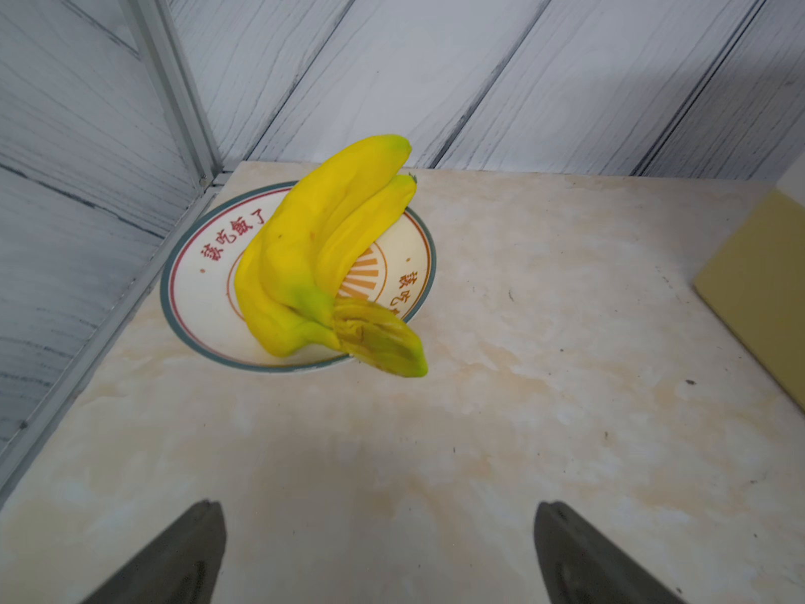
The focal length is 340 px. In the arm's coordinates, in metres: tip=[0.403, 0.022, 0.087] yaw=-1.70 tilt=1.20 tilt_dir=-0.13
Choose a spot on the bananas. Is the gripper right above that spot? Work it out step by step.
Bananas: at (318, 251)
Spot straight below the gripper: (369, 563)
Offset right in the image ≈ -0.031 m
Offset up in the image ≈ 0.146 m
Image right, in the arm's axes = (cos(yaw), sin(yaw)) = (cos(-1.70), sin(-1.70)) = (-0.129, -0.992)
Image up, in the arm's axes = (-sin(yaw), cos(yaw)) = (0.992, -0.129)
Move = offset right * image right + offset up * image up = -0.031 * (-0.129, -0.992) + 0.146 * (0.992, -0.129) = (0.149, 0.012) m
Goal = tip + move = (0.403, 0.022) + (0.149, 0.012) = (0.552, 0.034) m
Distance to move = sqrt(0.149^2 + 0.012^2) = 0.149 m
Lined up (within 0.02 m)? 0.149 >= 0.02, so no
